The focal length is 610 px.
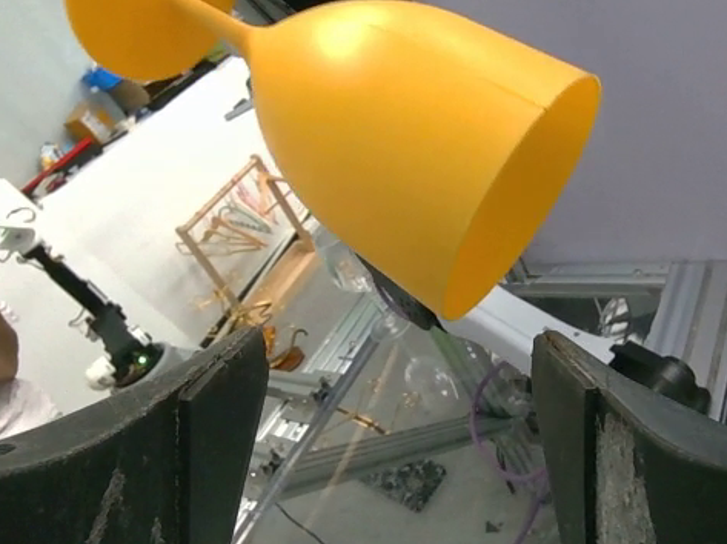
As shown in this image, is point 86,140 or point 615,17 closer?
point 615,17

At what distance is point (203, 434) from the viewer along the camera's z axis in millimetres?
108

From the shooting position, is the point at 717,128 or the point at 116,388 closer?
the point at 717,128

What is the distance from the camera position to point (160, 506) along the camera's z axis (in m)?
0.092

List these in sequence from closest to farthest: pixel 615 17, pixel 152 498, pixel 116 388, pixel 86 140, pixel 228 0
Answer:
pixel 152 498 < pixel 228 0 < pixel 615 17 < pixel 116 388 < pixel 86 140

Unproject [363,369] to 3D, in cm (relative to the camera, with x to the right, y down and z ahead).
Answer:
(0.2, 14.5, 90.4)

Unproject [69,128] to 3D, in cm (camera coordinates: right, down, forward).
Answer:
(-126.1, -62.2, 271.9)

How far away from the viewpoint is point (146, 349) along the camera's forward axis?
3.358ft

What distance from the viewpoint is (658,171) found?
0.642m

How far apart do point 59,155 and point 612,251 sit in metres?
2.536

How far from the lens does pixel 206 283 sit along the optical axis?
279.1 cm

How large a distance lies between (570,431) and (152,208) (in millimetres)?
2722

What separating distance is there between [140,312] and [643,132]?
2324 mm

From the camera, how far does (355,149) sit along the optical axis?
16.1 centimetres

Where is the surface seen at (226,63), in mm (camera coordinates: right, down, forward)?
(-647, -994, 2938)

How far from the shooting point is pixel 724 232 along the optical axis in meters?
0.650

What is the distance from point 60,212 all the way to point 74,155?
1.065 feet

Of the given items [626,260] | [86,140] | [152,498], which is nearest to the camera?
[152,498]

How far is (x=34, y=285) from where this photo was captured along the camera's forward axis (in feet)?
6.837

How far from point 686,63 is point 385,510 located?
739mm

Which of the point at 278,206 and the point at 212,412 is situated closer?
the point at 212,412

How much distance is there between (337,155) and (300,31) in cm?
4.8

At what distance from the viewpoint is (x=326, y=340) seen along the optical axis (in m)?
0.974
